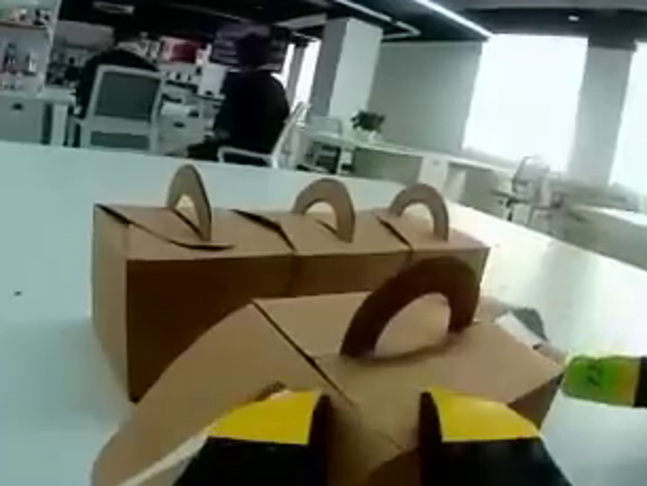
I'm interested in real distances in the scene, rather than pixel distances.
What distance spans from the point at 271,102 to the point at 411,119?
356.1 centimetres

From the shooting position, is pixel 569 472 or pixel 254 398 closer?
pixel 254 398

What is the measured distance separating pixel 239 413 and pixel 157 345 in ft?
0.418

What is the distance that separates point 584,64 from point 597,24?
476mm

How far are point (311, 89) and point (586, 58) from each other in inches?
136.69

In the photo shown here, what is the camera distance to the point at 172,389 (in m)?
0.142

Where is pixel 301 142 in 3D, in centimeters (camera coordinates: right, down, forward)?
(-23.7, -103.9, 457.5)

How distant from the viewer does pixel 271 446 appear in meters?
0.092

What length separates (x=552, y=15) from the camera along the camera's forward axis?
395.3cm

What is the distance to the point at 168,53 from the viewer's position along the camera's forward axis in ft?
16.632

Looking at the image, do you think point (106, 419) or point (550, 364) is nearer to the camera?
point (550, 364)

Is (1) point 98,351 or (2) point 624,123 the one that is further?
(2) point 624,123

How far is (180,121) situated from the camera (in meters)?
2.953

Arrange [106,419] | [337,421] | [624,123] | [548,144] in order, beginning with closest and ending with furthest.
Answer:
[337,421] < [106,419] < [624,123] < [548,144]

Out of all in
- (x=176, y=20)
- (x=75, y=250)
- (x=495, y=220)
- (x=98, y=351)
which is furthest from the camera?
(x=176, y=20)

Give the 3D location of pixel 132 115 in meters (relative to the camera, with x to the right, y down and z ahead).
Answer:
(-1.125, -0.709, 2.347)

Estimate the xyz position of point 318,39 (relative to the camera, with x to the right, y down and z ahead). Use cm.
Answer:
(-10.7, -273.7, 558.9)

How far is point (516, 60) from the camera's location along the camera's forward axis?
4477mm

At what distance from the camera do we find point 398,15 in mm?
5035

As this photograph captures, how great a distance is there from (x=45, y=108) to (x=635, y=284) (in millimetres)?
3191

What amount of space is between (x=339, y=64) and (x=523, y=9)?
94.61 inches

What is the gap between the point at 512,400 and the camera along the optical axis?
0.127 metres

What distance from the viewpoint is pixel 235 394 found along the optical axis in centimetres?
13.1
